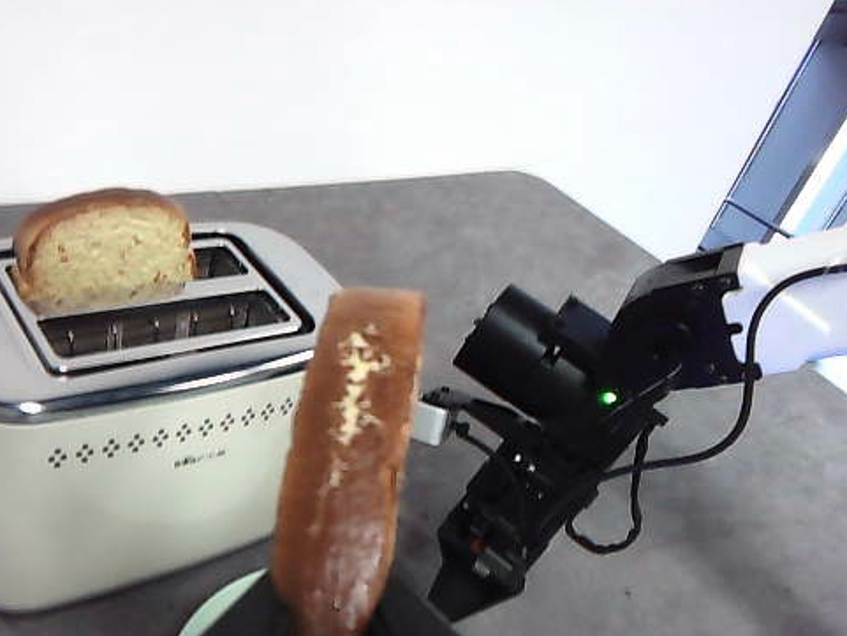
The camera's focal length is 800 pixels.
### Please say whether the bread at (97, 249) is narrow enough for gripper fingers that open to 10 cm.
yes

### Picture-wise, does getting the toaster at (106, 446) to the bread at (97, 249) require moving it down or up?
up

